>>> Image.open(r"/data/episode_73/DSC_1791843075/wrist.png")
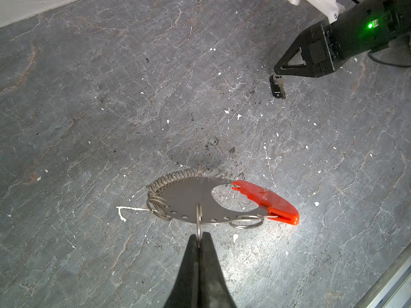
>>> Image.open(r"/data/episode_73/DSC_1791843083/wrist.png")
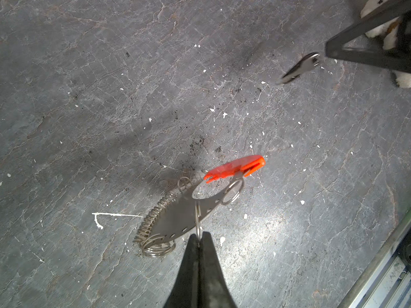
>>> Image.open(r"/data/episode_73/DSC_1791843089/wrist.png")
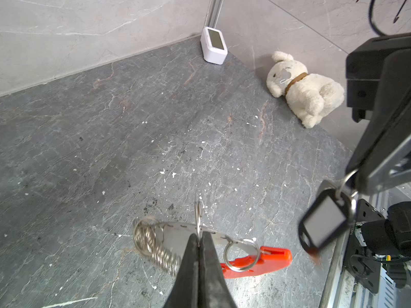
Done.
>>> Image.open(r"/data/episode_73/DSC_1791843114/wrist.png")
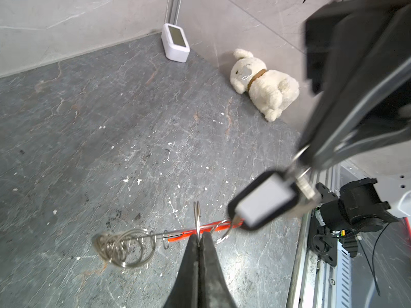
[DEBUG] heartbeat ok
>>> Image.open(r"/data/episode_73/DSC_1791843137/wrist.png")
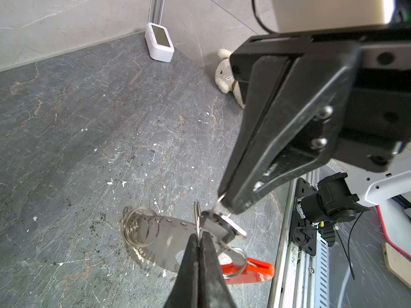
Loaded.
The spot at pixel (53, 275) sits 9.6 inches from the camera.
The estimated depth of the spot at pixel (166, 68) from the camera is 22.5 inches.
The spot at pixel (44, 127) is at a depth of 13.0 inches.
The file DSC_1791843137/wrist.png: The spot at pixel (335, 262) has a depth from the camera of 17.8 inches.
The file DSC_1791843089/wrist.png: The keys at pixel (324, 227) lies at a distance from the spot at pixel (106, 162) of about 14.1 inches.
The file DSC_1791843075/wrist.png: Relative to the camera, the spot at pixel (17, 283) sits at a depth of 9.4 inches.
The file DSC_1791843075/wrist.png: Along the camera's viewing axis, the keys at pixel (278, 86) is 13.7 inches out.
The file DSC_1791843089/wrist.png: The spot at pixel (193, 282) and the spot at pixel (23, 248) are 13.1 inches apart.
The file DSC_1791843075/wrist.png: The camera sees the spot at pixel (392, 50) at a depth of 16.3 inches.
